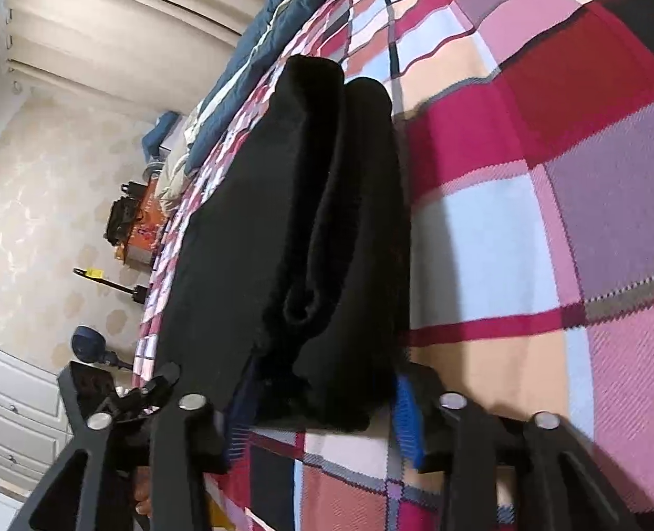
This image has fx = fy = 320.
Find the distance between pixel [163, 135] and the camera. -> 1873 millimeters
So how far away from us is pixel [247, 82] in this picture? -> 760 millimeters
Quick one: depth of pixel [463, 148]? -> 129 millimeters
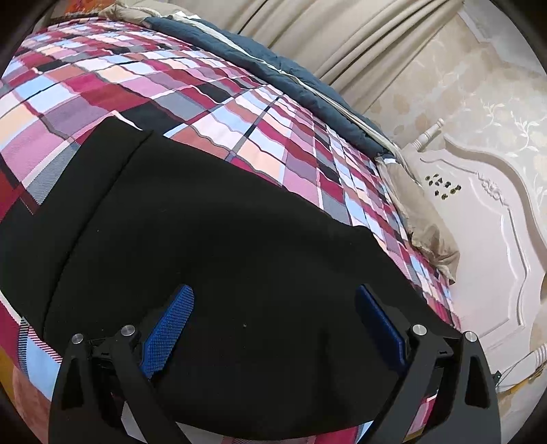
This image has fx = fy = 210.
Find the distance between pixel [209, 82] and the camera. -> 330 millimeters
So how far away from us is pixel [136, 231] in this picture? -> 98 millimeters
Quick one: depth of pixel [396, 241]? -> 447 millimeters
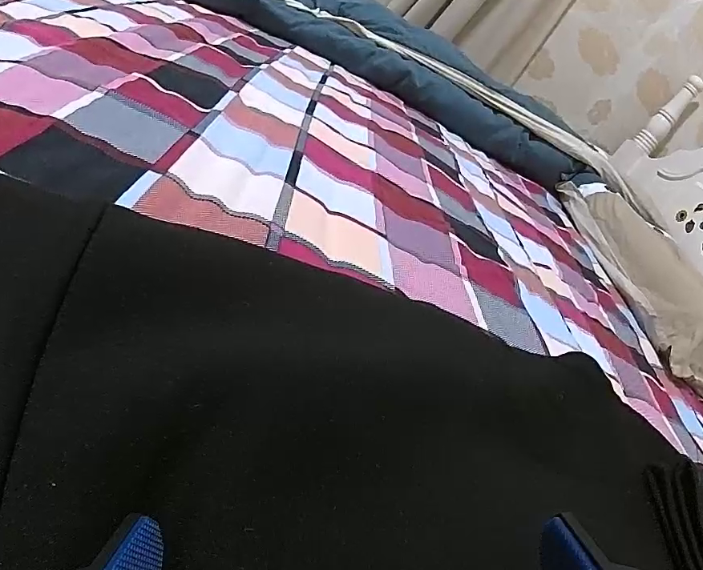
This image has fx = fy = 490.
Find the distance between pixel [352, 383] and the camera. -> 151 millimeters
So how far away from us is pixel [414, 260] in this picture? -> 312 millimeters
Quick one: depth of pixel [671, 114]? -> 1290 millimeters
